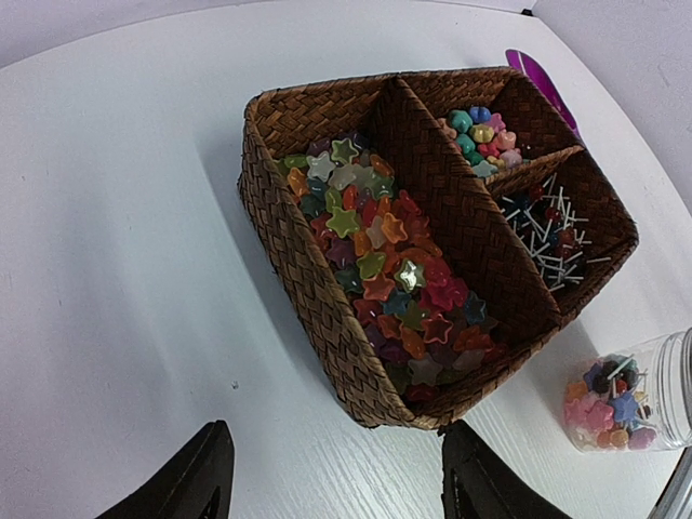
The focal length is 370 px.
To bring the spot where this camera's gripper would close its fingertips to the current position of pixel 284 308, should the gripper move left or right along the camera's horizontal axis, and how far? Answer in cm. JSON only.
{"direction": "left", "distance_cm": 3.0}

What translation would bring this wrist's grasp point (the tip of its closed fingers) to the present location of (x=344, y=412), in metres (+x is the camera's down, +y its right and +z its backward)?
(0.041, 0.006, -0.109)

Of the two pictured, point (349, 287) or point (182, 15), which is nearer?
point (349, 287)

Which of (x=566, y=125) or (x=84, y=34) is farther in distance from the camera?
(x=84, y=34)

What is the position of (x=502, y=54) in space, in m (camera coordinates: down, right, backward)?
(-0.285, 0.240, -0.437)

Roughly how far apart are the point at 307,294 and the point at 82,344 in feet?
0.461

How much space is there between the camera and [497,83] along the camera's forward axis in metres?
0.286

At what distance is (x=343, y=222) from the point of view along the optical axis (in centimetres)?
24.0

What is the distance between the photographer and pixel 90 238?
0.205m

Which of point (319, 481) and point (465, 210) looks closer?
point (319, 481)

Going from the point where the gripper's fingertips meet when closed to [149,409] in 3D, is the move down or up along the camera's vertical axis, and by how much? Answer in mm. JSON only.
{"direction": "down", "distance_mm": 35}

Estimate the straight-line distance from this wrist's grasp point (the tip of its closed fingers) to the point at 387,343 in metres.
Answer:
0.129

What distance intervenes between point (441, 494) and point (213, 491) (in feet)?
0.596

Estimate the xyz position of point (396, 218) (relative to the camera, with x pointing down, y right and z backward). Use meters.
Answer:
(-0.023, 0.041, -0.246)

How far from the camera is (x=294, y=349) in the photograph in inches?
8.29

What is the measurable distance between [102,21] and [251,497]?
46.5 centimetres

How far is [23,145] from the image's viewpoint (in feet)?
0.704

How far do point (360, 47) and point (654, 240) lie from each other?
45.7cm

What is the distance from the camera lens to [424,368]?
0.683ft

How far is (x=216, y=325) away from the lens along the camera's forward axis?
0.205 m

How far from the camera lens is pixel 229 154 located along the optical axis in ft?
0.838

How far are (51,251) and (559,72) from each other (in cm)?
69.6

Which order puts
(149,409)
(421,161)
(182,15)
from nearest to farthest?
(149,409) < (421,161) < (182,15)

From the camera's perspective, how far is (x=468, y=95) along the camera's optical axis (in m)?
0.288

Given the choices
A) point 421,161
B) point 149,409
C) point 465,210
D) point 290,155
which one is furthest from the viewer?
point 290,155

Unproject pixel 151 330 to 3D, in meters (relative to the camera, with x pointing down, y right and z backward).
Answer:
(0.045, -0.107, -0.194)

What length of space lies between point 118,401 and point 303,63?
0.315m
